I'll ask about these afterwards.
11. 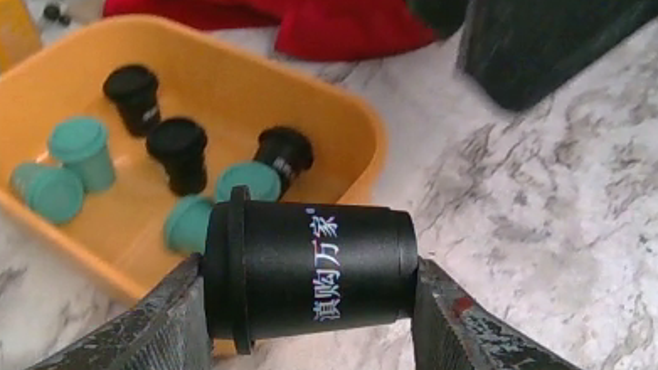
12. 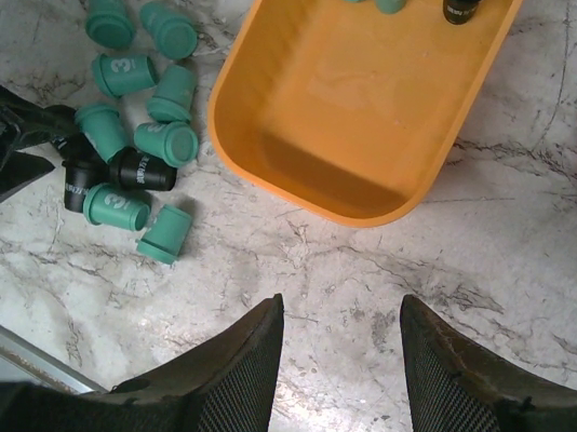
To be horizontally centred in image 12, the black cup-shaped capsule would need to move right.
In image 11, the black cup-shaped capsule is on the left.
